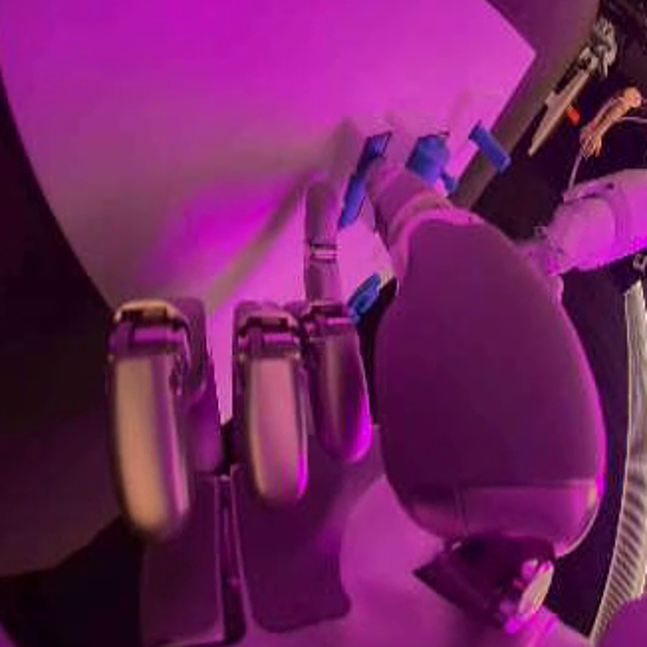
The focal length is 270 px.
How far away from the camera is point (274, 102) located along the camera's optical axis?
8.0 cm

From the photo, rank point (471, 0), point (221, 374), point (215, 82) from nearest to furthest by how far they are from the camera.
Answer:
point (215, 82) → point (471, 0) → point (221, 374)

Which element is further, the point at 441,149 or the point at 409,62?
the point at 441,149

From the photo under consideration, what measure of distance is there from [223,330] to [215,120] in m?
0.119

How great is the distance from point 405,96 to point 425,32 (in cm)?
3.0

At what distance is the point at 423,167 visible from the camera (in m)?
0.129

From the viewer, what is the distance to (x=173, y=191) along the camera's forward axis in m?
0.080

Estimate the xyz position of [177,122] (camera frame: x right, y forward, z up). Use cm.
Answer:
(-4.5, 6.4, 4.5)

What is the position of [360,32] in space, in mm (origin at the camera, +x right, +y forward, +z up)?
(11, 75, 86)

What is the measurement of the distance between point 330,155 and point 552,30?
13.20 inches

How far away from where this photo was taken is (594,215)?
0.249 m

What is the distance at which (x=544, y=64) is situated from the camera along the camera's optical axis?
218 millimetres

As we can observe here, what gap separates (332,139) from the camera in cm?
11.1

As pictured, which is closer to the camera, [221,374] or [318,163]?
[318,163]

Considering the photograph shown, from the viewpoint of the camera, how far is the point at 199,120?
68mm

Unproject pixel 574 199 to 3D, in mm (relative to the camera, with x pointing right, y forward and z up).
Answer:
(401, 286, 149)

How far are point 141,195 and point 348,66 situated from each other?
0.084 m

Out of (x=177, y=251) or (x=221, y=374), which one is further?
(x=221, y=374)

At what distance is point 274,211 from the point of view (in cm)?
12.4

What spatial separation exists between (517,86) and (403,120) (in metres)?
0.240

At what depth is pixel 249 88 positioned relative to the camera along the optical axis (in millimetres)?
70

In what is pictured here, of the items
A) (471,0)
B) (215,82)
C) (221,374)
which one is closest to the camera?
(215,82)
